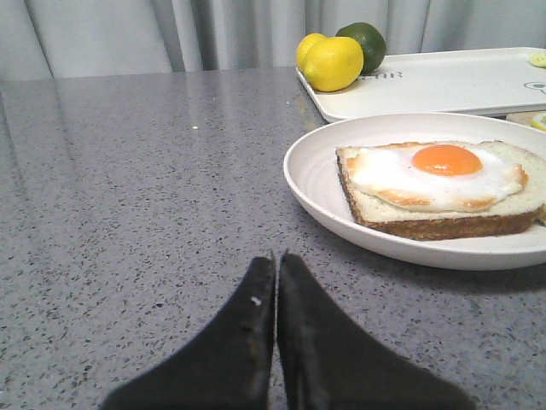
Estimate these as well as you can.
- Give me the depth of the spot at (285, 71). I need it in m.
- 0.649 m.
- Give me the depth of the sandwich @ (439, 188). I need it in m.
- 0.246 m.
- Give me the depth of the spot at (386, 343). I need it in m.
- 0.179 m.
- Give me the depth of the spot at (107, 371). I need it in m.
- 0.174 m.
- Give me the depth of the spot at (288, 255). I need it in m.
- 0.117 m.
